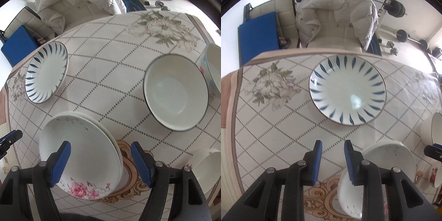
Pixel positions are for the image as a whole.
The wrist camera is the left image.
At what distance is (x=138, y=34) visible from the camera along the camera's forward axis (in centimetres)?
18.7

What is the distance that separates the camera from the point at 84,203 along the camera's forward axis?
0.728 feet

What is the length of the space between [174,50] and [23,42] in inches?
37.57

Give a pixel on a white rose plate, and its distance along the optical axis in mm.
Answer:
[82, 153], 196 mm

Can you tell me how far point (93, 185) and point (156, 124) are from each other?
0.599 feet

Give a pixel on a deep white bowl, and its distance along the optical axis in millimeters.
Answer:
(176, 93), 173 millimeters

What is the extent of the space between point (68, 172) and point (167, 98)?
27.3 centimetres

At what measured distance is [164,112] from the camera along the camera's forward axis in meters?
0.180

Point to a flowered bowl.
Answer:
[220,71]

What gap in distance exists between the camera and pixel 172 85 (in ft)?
0.574

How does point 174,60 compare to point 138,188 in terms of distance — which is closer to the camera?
point 174,60

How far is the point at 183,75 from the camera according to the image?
0.539 feet

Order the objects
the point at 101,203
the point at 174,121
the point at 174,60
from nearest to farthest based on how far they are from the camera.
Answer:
1. the point at 174,60
2. the point at 174,121
3. the point at 101,203

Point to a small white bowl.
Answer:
(208, 168)

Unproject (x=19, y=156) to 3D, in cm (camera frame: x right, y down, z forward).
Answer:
(-40.1, 20.2, 30.3)

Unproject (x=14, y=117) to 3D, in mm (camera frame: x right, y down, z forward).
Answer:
(-398, 23, 302)

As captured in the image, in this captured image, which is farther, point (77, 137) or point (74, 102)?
point (74, 102)

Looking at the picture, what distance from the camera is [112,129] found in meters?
0.203

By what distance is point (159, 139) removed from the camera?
0.595ft

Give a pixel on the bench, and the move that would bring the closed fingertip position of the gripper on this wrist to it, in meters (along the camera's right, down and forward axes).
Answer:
(101, 71), offset (-0.006, -0.124, 0.081)

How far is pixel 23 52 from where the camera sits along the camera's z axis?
522mm

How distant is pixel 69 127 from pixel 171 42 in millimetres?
290
